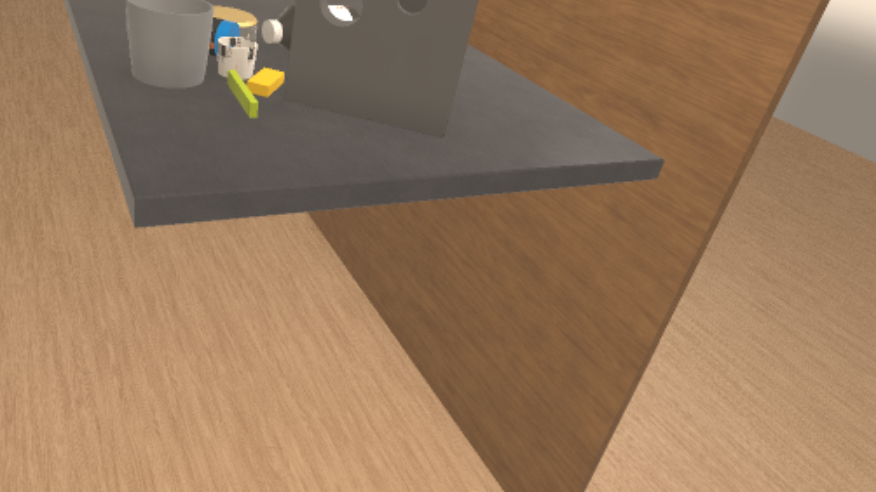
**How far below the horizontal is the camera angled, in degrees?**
about 31°

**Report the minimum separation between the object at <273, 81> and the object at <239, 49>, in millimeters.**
about 12 millimetres

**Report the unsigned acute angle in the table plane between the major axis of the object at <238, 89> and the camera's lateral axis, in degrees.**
about 60°

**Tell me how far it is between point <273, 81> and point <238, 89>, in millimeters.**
about 51 millimetres

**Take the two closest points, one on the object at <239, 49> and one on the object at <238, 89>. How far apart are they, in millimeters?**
about 15 millimetres

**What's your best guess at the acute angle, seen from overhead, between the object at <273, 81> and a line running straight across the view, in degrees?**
about 84°

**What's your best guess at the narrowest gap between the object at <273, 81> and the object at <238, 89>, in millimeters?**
about 7 millimetres

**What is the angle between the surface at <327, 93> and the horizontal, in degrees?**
about 90°

